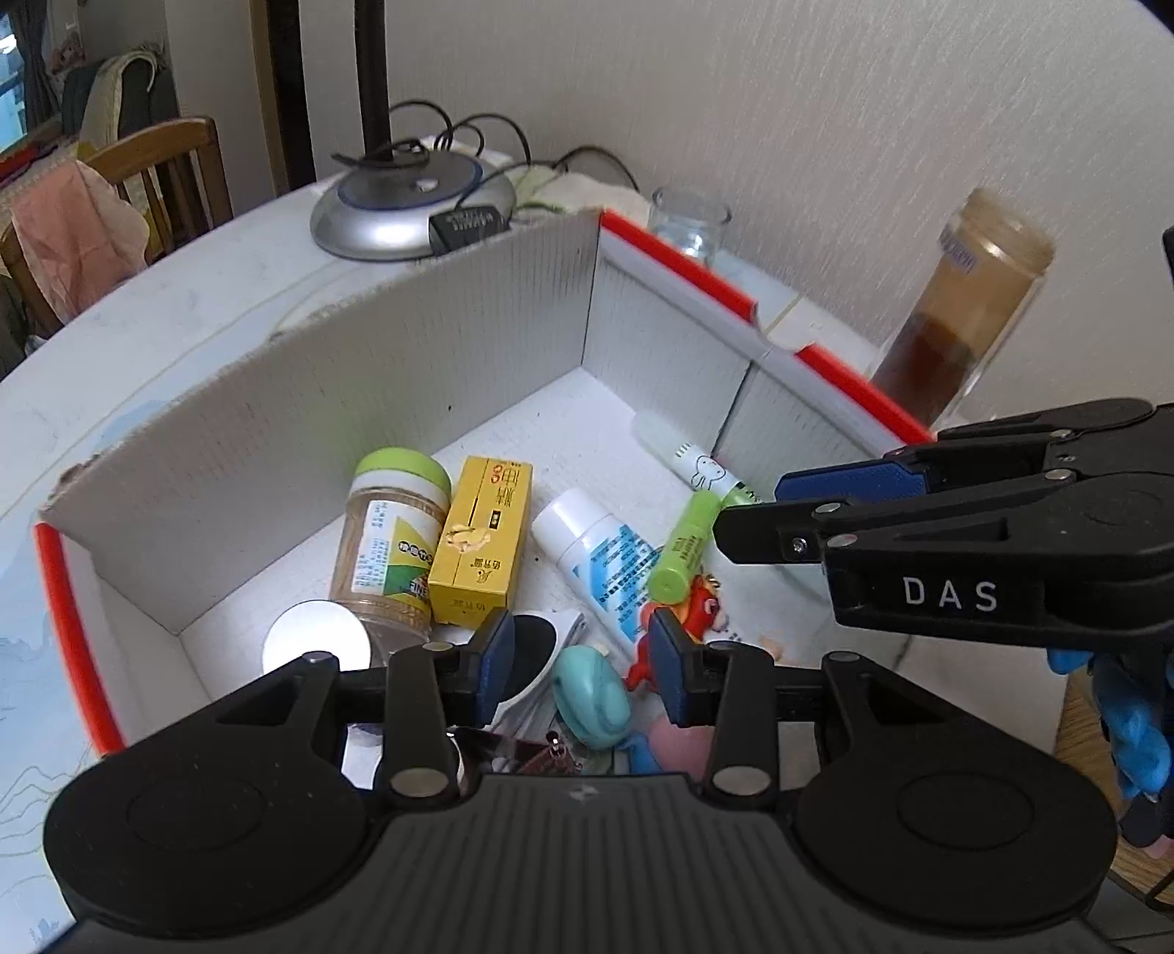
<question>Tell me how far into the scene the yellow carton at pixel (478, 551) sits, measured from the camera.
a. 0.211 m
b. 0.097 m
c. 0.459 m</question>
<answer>a.</answer>
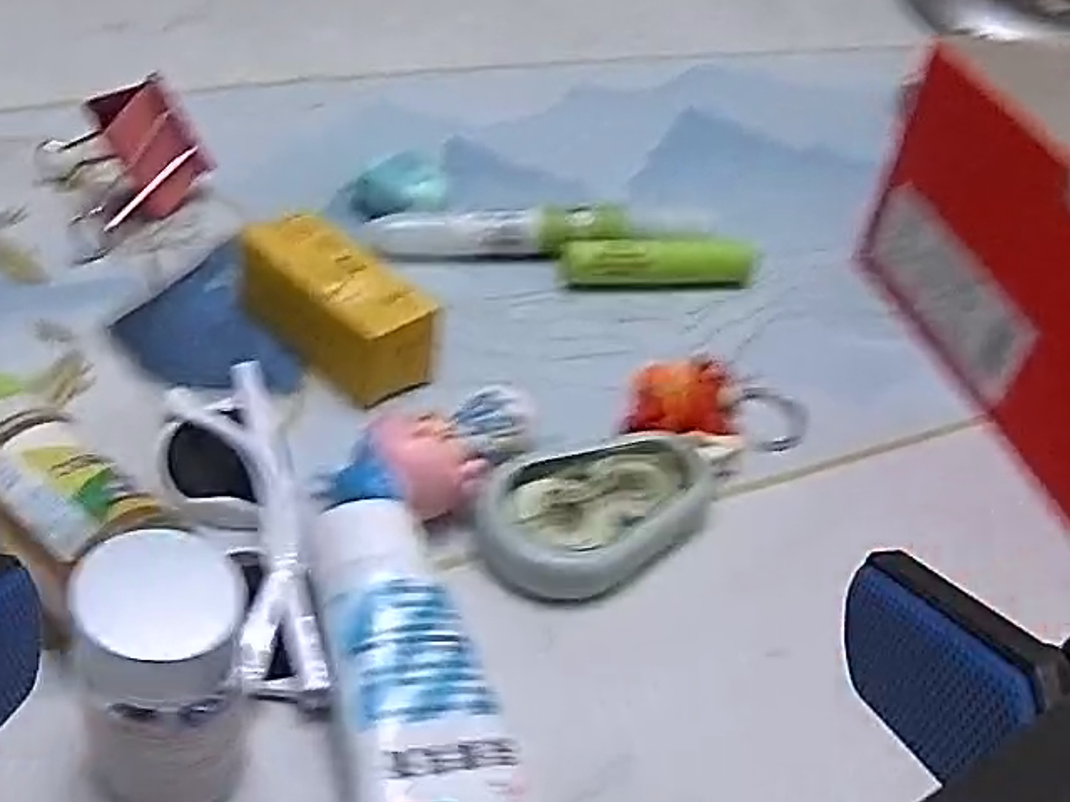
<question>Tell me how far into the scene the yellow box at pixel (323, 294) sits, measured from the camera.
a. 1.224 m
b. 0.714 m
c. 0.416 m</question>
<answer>c.</answer>
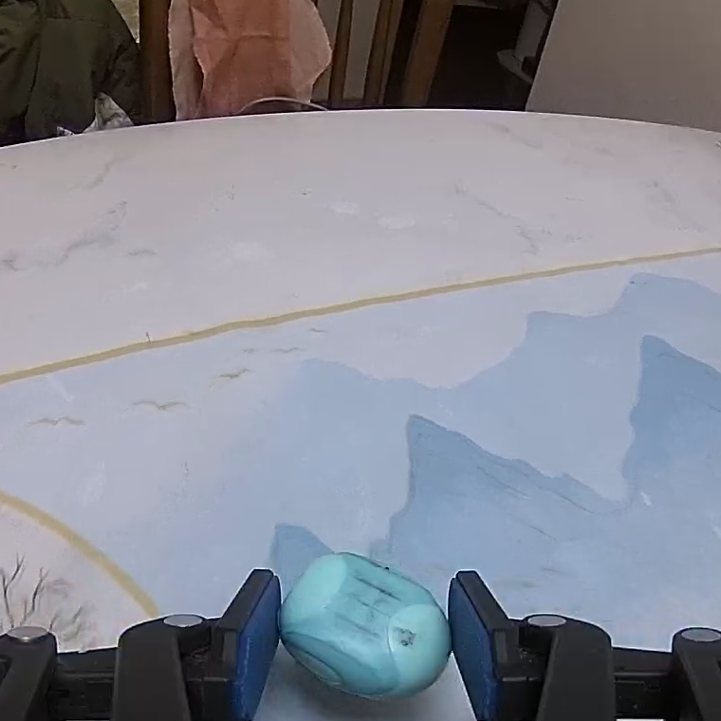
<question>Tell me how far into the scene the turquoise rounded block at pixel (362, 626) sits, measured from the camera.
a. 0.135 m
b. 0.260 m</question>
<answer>a.</answer>
